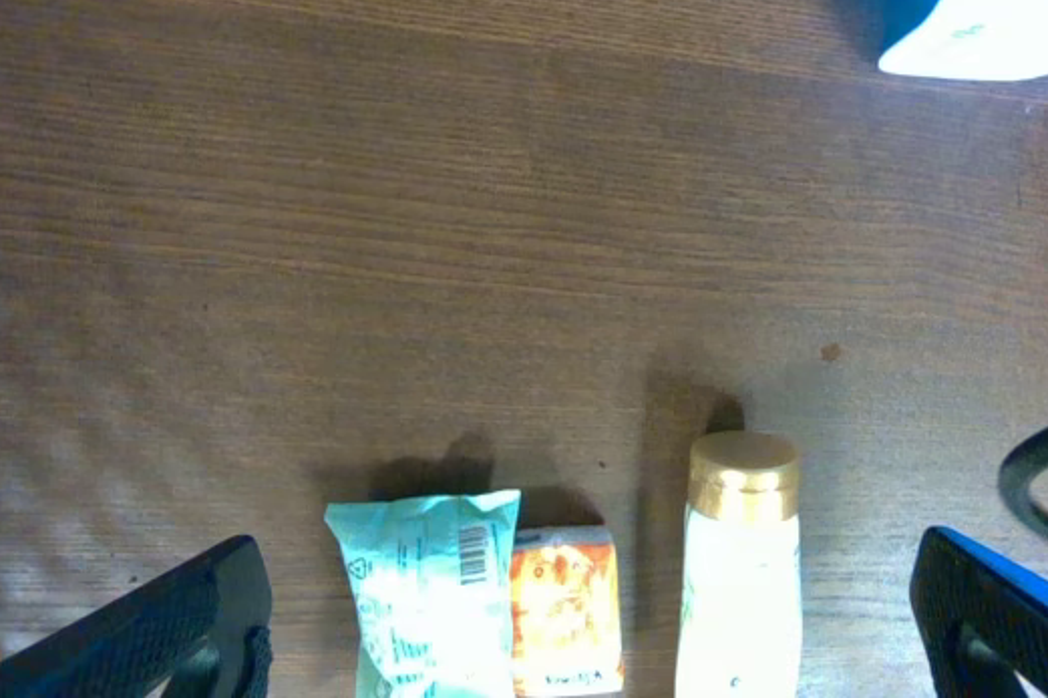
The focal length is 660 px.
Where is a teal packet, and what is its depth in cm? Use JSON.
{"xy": [425, 546], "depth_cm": 27.1}
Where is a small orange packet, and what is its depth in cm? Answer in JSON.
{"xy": [568, 664], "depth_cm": 29.4}
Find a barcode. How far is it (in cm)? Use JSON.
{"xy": [469, 534], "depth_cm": 27.6}
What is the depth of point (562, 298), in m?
0.296
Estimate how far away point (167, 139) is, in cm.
26.3
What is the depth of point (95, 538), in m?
0.283
